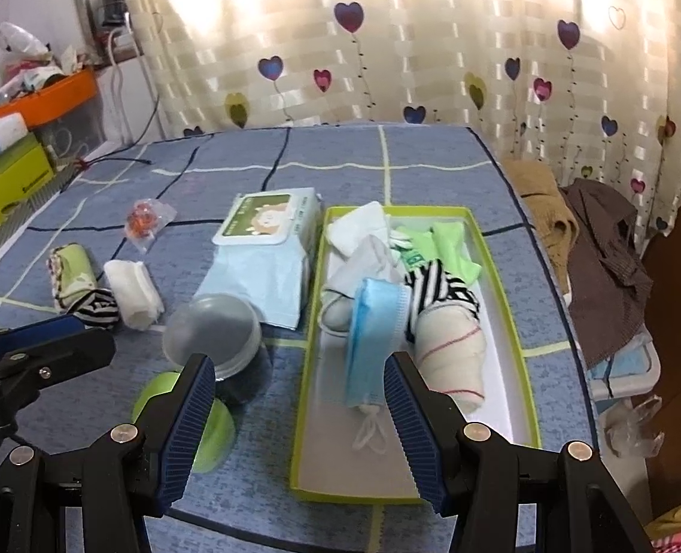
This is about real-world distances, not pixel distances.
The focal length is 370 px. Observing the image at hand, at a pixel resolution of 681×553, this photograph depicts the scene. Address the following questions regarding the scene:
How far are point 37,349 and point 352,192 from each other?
0.40 meters

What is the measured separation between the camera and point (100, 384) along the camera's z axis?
0.870 ft

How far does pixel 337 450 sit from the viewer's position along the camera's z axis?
228 millimetres

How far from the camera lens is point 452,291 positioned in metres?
0.30

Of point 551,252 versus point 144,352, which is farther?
point 551,252

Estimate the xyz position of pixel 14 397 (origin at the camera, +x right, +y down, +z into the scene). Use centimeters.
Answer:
(-11.1, 4.4, 8.5)

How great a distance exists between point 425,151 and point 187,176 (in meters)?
0.38

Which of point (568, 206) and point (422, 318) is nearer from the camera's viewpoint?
point (422, 318)

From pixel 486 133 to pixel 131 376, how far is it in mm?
733

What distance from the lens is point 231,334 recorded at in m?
0.24

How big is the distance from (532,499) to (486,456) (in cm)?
1.9

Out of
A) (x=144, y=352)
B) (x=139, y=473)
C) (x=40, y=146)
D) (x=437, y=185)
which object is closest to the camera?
(x=139, y=473)

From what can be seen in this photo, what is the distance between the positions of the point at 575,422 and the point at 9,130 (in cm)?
95.2

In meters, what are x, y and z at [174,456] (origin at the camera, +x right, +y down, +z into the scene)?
(-0.037, 0.042, 0.072)

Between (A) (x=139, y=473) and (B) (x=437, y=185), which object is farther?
(B) (x=437, y=185)

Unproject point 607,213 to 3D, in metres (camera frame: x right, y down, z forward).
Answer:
(0.645, -0.141, 0.702)

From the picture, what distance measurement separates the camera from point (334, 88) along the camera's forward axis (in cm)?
66.9

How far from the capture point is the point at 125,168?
0.60m

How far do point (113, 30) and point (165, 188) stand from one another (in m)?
0.52

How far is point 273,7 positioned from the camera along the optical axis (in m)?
0.53

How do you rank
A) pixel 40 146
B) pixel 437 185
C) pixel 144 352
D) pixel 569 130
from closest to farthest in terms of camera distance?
pixel 144 352 < pixel 437 185 < pixel 40 146 < pixel 569 130

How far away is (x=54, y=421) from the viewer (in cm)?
23.3

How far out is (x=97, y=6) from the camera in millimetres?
558
